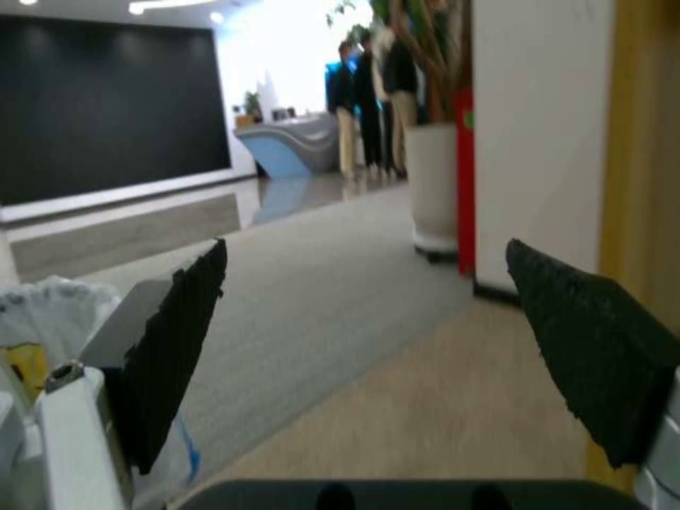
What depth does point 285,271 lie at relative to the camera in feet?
5.791

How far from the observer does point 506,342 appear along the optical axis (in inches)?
37.73

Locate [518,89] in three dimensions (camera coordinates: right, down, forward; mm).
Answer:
(541, -383, 1032)

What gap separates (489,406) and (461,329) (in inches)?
12.46

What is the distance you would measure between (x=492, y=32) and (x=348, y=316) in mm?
846

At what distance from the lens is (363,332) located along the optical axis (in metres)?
1.133

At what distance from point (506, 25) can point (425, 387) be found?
0.847 metres

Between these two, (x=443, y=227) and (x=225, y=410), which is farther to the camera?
(x=443, y=227)

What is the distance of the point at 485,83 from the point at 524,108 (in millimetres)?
146

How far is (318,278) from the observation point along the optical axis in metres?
1.626

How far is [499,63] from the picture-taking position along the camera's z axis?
1067 mm

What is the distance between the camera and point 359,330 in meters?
1.147

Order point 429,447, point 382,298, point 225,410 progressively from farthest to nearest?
point 382,298
point 225,410
point 429,447

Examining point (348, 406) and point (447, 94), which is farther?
point (447, 94)

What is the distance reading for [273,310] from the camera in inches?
53.94

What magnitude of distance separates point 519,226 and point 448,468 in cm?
68.8

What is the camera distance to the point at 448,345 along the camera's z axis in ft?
3.254

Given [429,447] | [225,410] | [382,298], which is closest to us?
[429,447]

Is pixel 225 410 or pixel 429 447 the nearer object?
pixel 429 447

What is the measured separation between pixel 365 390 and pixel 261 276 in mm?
1009

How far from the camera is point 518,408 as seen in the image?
2.431 ft

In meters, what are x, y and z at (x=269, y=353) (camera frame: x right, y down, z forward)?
(-0.225, 0.229, 1.095)

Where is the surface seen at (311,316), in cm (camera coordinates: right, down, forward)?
(-10.8, 16.6, 129.0)
